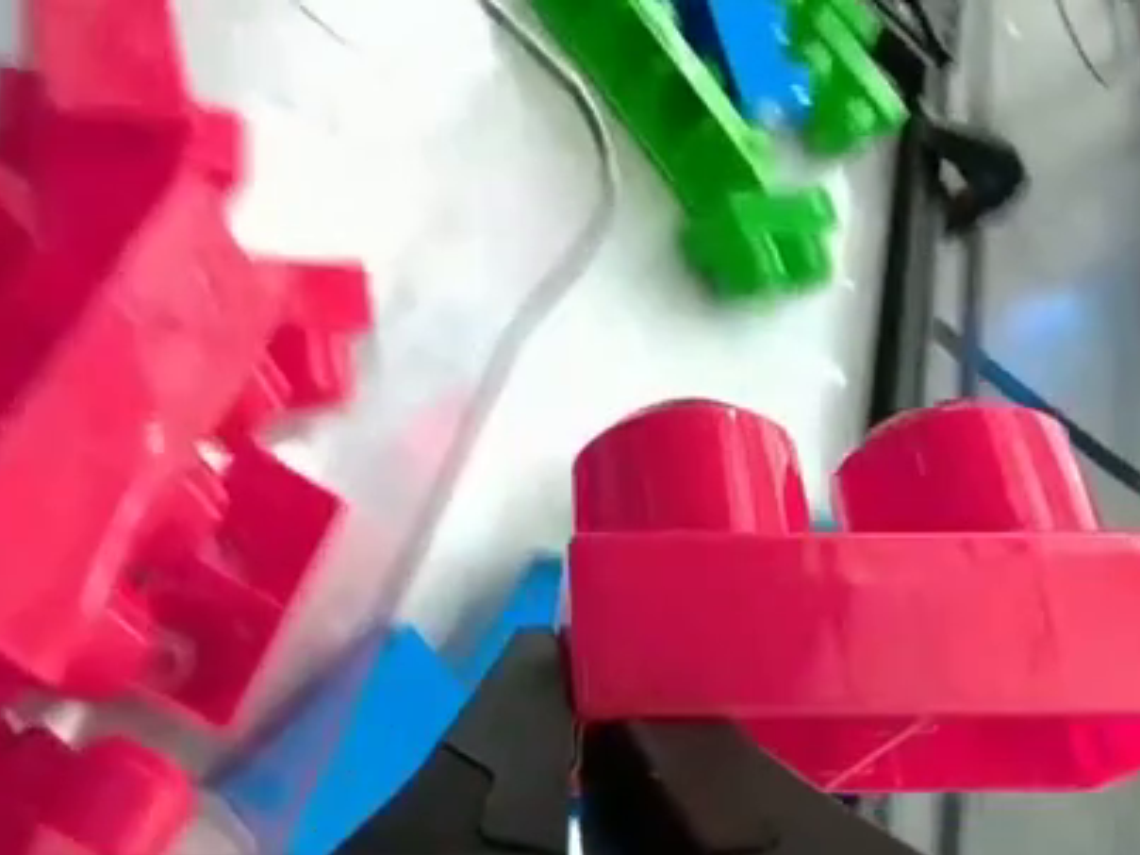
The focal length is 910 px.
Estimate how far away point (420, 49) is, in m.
0.337
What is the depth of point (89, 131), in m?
0.198
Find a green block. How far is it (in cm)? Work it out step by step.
Location: (685, 117)
Edge pixels: (621, 116), (697, 57)
Span in the image = sqrt((697 - 621)^2 + (116 - 57)^2) = 96 px
Actual span ≈ 3.7 cm
Distance from the camera = focal length * actual span / span in the image = 910 * 3.7 / 96 = 35.1 cm
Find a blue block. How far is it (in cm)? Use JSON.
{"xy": [773, 100], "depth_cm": 38.6}
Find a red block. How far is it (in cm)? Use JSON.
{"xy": [1011, 649], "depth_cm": 8.4}
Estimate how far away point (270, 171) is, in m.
0.296
